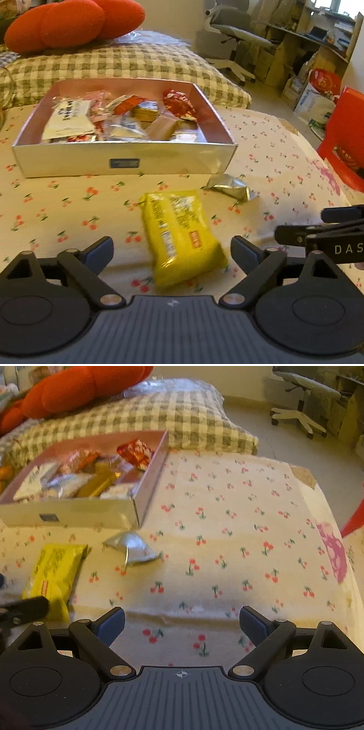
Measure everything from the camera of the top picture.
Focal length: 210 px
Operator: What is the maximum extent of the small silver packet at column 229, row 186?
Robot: It measures roughly 4.5 centimeters.
